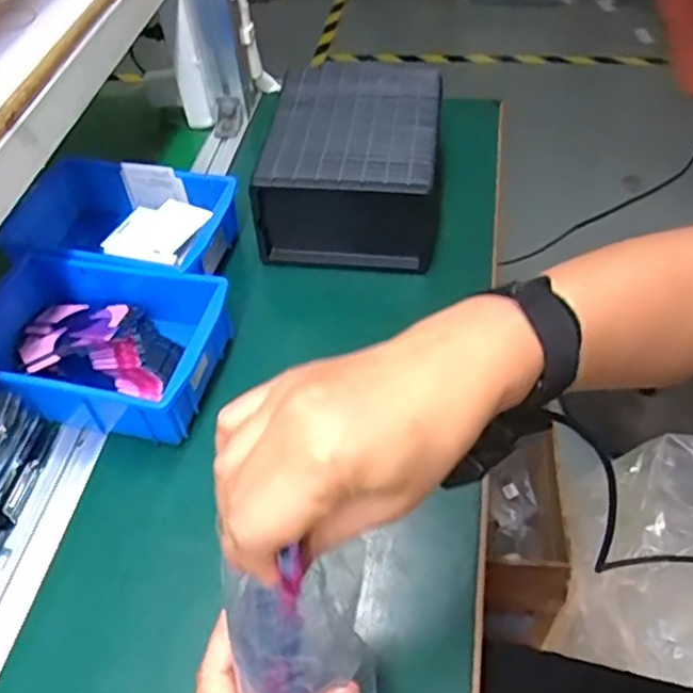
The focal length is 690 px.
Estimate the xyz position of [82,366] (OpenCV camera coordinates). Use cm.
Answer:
(-21.6, 1.6, 55.8)

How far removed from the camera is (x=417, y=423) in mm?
274

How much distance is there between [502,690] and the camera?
607 millimetres

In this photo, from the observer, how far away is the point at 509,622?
3.324 feet

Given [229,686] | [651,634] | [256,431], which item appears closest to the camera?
[256,431]

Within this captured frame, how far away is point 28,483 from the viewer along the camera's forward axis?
0.52 meters

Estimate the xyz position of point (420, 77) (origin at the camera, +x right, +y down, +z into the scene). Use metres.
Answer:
(0.074, -0.269, 0.685)

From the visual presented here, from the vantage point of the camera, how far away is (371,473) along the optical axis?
0.864 ft

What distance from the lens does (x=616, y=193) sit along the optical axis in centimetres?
184.9

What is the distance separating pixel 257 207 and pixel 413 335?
0.35 m

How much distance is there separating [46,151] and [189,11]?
1.005ft

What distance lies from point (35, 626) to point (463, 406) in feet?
1.16

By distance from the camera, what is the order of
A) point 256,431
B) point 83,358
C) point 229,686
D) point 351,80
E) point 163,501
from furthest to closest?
point 351,80 > point 83,358 > point 163,501 > point 229,686 > point 256,431

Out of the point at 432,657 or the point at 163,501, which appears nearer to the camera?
the point at 432,657

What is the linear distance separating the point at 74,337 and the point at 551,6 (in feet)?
7.56

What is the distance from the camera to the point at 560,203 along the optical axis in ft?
6.12

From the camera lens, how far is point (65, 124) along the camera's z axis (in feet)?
1.69

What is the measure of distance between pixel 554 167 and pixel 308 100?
4.479ft

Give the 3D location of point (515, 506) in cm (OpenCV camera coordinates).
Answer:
(27.6, 26.2, 114.9)

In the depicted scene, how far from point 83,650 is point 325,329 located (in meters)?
0.38

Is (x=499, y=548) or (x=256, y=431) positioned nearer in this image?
(x=256, y=431)

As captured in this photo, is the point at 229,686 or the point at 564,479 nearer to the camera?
the point at 229,686

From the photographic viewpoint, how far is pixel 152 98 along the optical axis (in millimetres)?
824
